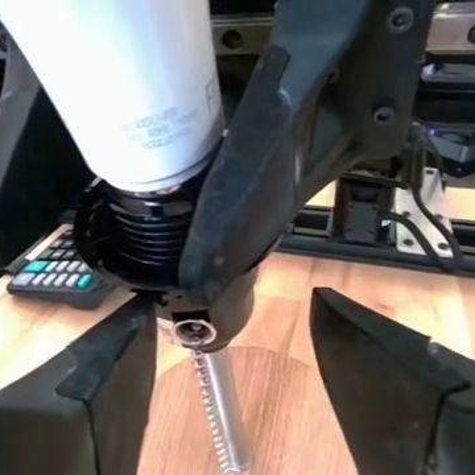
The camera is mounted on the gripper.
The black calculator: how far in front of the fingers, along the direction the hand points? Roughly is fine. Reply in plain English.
About 26 centimetres, forward only.

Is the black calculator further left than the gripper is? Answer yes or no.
yes

